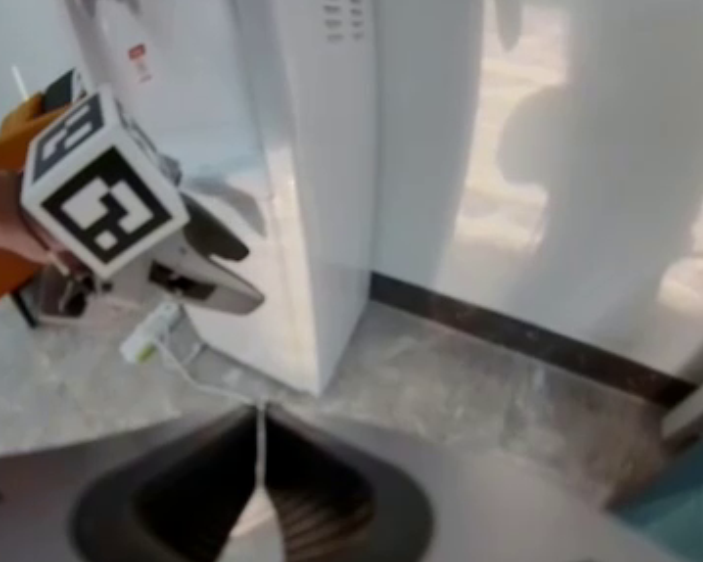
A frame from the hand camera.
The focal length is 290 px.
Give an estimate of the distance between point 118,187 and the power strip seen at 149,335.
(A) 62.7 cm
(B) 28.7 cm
(A)
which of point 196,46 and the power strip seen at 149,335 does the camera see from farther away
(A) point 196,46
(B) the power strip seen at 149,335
(B)
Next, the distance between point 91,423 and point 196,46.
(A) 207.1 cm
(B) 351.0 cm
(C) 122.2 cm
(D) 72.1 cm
(D)
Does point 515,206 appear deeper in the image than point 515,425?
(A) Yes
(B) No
(B)
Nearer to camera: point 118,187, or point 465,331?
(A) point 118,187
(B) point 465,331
(A)
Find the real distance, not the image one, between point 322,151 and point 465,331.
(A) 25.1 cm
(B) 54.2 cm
(B)
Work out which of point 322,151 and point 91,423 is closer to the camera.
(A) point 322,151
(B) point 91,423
(A)
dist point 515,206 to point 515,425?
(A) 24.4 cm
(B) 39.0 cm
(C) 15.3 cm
(B)
